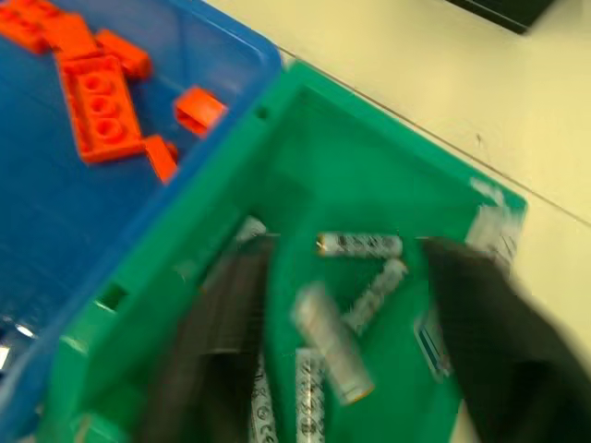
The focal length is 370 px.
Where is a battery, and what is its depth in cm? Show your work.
Pixel: (333, 244)
Edge pixels: (317, 243), (401, 246)
Span in pixels = √((401 − 317)² + (246 − 243)²) = 84 px
Actual span ≈ 4.8 cm
Depth = focal length × actual span ÷ span in pixels = 370 × 4.8 ÷ 84 = 21.1 cm
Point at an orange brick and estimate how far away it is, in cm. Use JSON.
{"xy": [136, 62], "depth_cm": 21.6}
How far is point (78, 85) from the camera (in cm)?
20.8
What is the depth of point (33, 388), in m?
0.11
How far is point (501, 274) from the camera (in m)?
0.08
